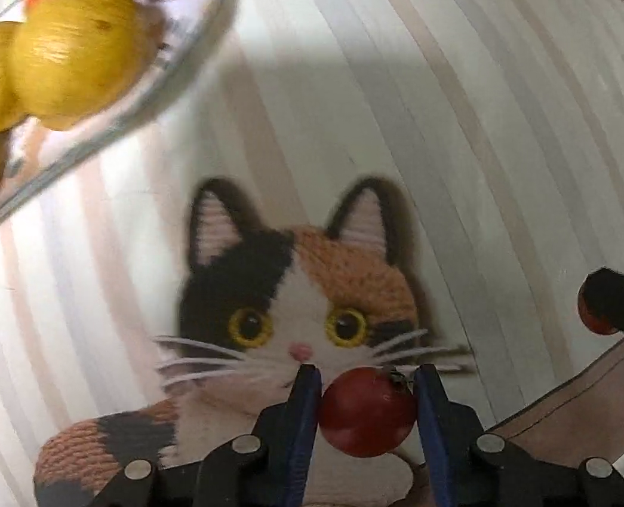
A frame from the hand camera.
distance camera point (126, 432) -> About 13.9 cm from the camera.
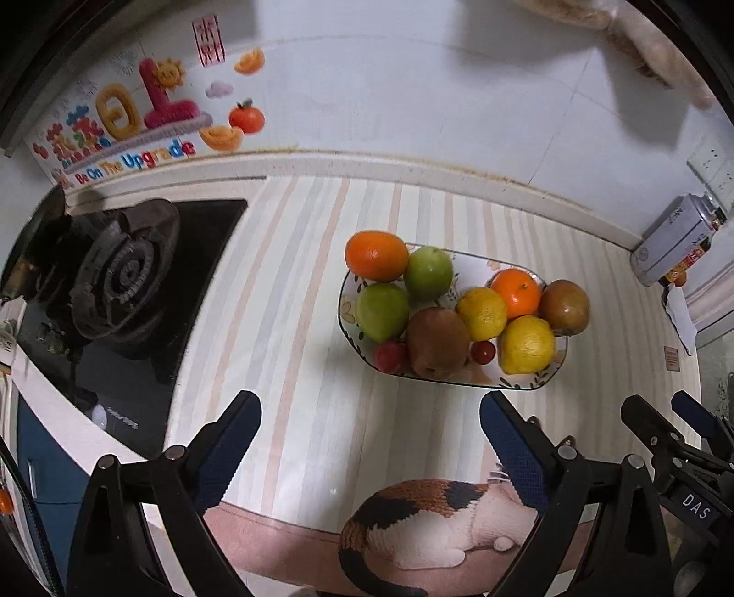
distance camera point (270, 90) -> About 27.7 cm from the camera.
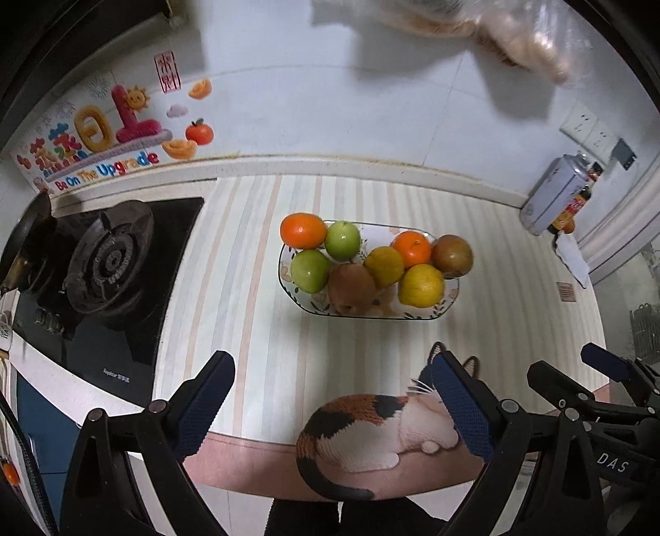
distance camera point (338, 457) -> About 27.2 cm from the camera.
